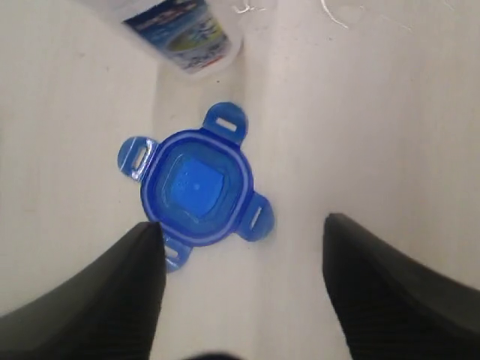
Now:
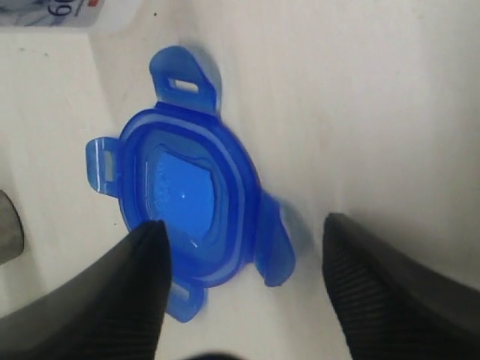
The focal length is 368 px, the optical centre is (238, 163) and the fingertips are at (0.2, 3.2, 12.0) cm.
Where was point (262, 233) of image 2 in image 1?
[249, 214]
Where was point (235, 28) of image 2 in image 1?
[267, 106]
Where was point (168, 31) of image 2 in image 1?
[225, 93]
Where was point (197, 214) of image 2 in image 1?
[204, 200]
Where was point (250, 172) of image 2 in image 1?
[251, 180]
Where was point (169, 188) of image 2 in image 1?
[187, 181]
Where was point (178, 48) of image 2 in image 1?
[234, 105]
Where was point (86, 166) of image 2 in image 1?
[118, 153]
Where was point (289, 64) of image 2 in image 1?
[291, 131]
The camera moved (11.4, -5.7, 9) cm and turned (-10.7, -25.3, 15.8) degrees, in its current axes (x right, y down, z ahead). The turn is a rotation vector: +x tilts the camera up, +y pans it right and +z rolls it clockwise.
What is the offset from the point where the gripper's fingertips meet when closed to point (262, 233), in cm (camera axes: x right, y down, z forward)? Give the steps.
Match in image 1: (249, 214)
Lens distortion: small
With the camera's turn undone = (249, 214) rotated by (10.7, 25.3, -15.8) degrees = (429, 117)
Shift in x = 429 - 262 = 167 px
Pixels from centre = 429 - 238 = 191 px
Depth = (focal length * move right - pixels from centre * move ahead) / shift = (368 * 11.4 - 191 * 9) / 167 = (4195.2 - 1719) / 167 = 2476.2 / 167 = 14.8 cm
Right of the camera = (x - centre x) * depth / focal length = (262 - 238) * 14.8 / 368 = 1.0 cm
Down from the camera = (y - centre y) * depth / focal length = (233 - 163) * 14.8 / 368 = 2.8 cm
From the fingertips = (right, down, depth) - fingertips = (1.0, 2.8, 14.8) - (0.2, 3.2, 12.0) = (0.8, -0.4, 2.8) cm
Would closing now pinch that exact spot? no
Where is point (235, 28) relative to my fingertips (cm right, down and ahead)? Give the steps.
Match in image 1: (267, 106)
Lens distortion: small
With the camera's turn undone = (267, 106) rotated by (10.7, 25.3, -15.8) degrees = (421, -14)
Shift in x = 421 - 235 = 186 px
Pixels from centre = 421 - 238 = 183 px
Depth = (focal length * move right - pixels from centre * move ahead) / shift = (368 * 11.4 - 183 * 9) / 186 = (4195.2 - 1647) / 186 = 2548.2 / 186 = 13.7 cm
Right of the camera = (x - centre x) * depth / focal length = (235 - 238) * 13.7 / 368 = -0.1 cm
Down from the camera = (y - centre y) * depth / focal length = (28 - 163) * 13.7 / 368 = -5.0 cm
From the fingertips = (right, down, depth) - fingertips = (-0.1, -5.0, 13.7) - (0.2, 3.2, 12.0) = (-0.3, -8.2, 1.7) cm
Would closing now pinch that exact spot? no
